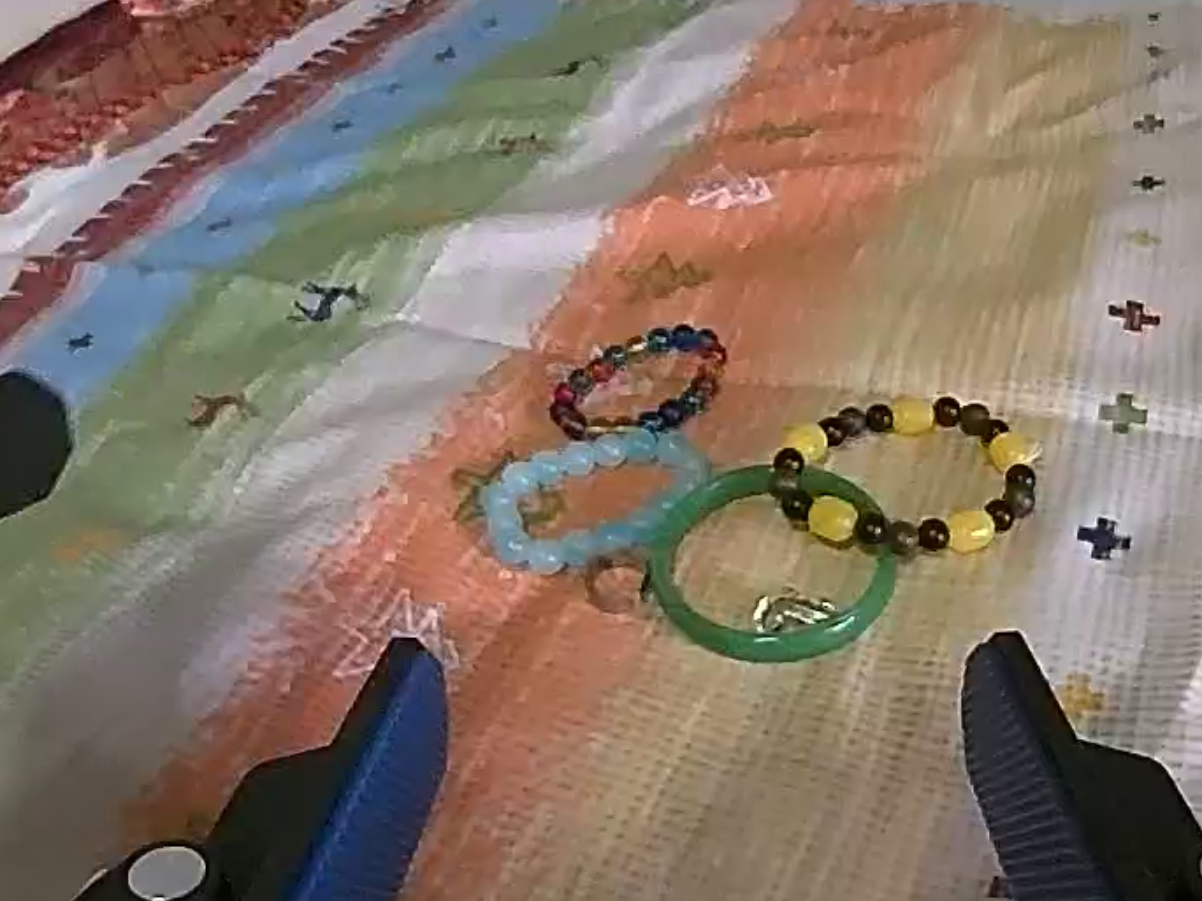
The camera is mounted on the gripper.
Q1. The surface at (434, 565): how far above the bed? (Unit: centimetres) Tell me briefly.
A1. It's 0.0 cm up.

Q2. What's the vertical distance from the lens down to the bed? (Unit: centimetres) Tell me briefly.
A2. The camera is at 23.8 cm.

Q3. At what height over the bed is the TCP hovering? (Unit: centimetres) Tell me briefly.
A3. The drop is 12.8 cm.

